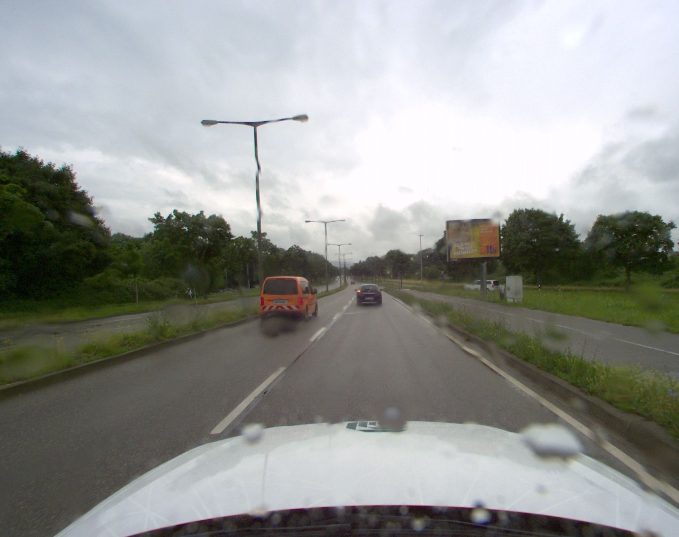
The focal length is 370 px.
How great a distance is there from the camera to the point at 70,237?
98.3 feet

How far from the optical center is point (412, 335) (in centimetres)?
992

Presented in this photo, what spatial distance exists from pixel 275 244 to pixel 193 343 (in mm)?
58928

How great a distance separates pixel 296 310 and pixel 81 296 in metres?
28.5

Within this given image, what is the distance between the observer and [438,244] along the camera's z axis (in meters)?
62.1

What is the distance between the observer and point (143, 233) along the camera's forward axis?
272ft

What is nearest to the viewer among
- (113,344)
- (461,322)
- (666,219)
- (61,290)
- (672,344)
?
(672,344)

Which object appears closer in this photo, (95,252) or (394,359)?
(394,359)

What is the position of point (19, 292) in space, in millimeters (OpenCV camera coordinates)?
(-25568, 2000, 32101)

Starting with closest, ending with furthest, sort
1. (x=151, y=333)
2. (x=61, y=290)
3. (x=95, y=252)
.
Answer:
1. (x=151, y=333)
2. (x=61, y=290)
3. (x=95, y=252)

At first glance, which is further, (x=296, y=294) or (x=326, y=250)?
(x=326, y=250)

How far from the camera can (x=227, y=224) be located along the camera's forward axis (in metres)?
45.0

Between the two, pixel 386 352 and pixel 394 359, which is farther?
pixel 386 352

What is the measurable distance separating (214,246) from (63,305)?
16.5m

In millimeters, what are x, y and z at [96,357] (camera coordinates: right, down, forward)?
(-4536, 1657, 7324)

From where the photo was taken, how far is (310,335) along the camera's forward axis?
10595 mm

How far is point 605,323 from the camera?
913 centimetres

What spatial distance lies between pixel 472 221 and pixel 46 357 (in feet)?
77.8

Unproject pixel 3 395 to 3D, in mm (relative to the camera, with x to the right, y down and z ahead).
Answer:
(-4561, 1723, 5416)

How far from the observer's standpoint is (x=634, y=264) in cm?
4407

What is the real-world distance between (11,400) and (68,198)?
1280 inches

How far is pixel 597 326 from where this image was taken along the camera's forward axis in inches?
347

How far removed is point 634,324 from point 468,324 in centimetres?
412
